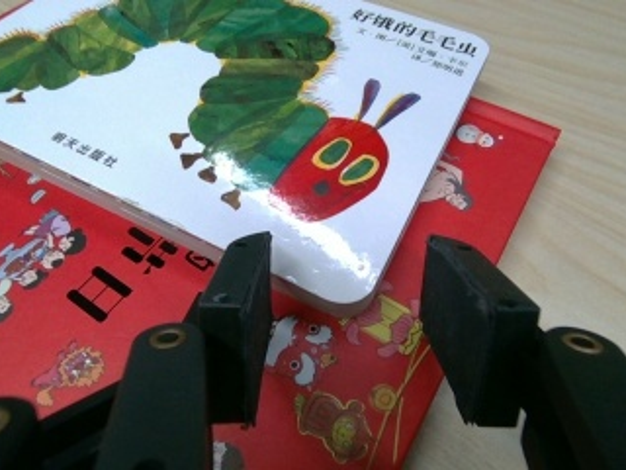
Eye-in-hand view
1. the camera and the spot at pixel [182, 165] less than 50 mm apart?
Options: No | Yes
No
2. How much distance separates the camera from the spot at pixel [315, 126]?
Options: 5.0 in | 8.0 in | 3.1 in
5.0 in
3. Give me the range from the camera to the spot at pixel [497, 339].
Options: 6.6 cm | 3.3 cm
6.6 cm
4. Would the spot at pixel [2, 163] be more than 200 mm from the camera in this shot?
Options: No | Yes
No
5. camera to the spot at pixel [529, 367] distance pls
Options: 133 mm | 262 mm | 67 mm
67 mm
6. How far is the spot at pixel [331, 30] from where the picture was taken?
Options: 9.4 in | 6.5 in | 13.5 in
6.5 in
